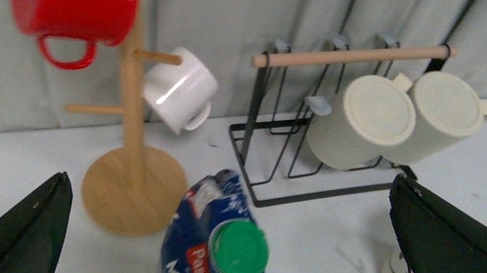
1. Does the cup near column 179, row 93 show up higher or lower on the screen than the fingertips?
higher
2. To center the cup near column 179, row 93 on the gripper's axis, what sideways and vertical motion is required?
left: 1.7 cm, down: 11.9 cm
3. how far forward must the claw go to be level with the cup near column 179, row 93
about 25.3 cm
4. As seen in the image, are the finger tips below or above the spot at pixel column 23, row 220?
above
